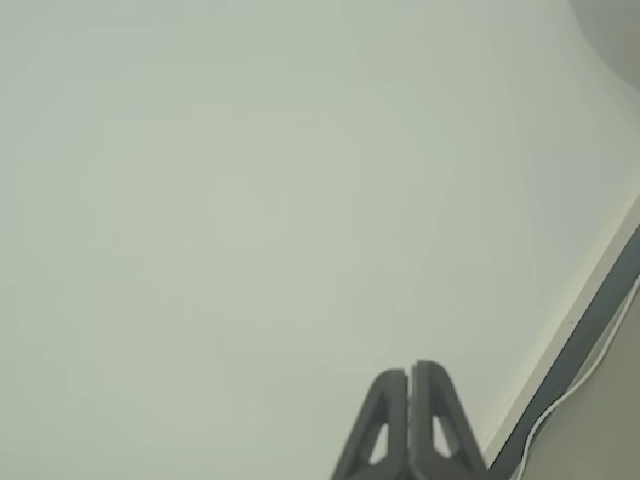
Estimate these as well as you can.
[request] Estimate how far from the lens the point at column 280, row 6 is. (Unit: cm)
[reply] Approximately 62.2 cm
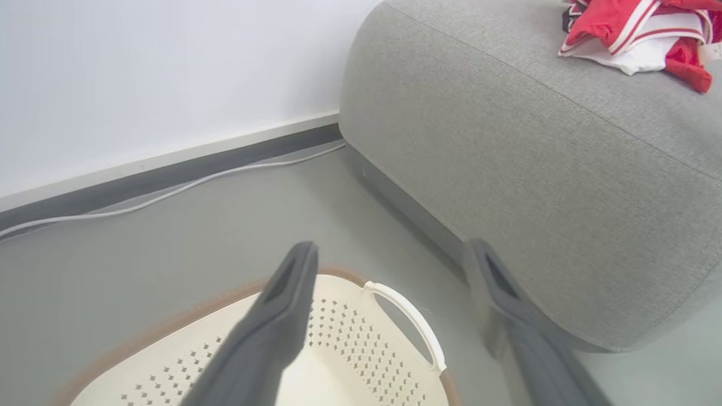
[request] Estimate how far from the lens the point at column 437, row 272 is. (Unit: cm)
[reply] Approximately 57.0 cm
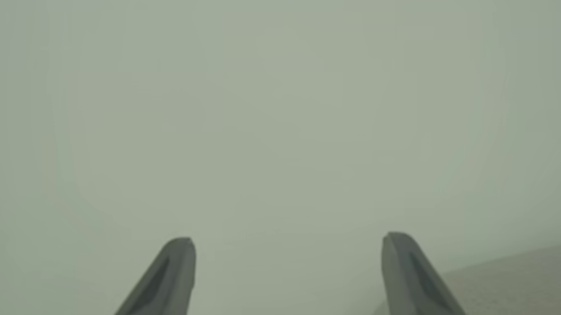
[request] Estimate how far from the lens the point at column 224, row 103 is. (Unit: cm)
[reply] Approximately 55.9 cm
